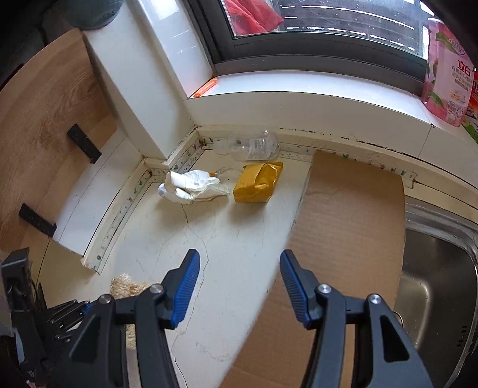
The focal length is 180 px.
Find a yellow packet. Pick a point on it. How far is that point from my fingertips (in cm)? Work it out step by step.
Where the fingertips would meet: at (241, 255), depth ≈ 12.9 cm
Yellow packet: at (256, 184), depth ≈ 24.6 cm
Ahead = object depth − fingertip depth = 24.6 − 12.9 = 11.7 cm
Right of the fingertips ≈ 2.1 cm
Down from the fingertips ≈ -6.5 cm
Total distance = √(ahead² + right² + down²) = √(11.7² + 2.1² + (-6.5)²) = 13.5 cm
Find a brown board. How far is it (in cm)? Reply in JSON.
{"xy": [347, 235], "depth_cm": 20.0}
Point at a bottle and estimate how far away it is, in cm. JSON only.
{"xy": [261, 144], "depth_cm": 30.5}
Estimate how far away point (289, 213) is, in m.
0.248
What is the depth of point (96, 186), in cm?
27.6
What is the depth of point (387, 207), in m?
0.199
